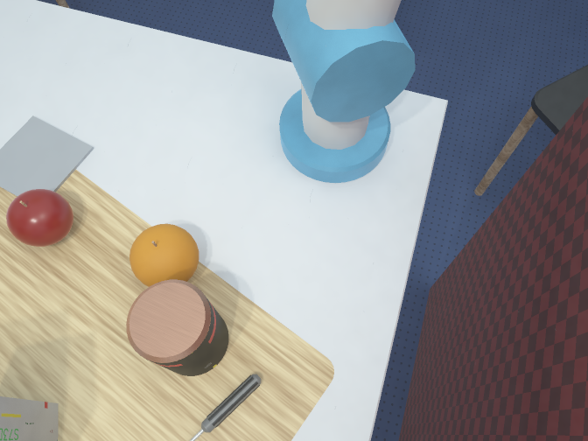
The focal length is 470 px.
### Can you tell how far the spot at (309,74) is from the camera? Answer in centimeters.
Roughly 43.2 centimetres

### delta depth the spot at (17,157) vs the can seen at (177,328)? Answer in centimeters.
Roughly 20.5 centimetres

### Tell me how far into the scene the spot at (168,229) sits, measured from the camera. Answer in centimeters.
Roughly 50.9 centimetres

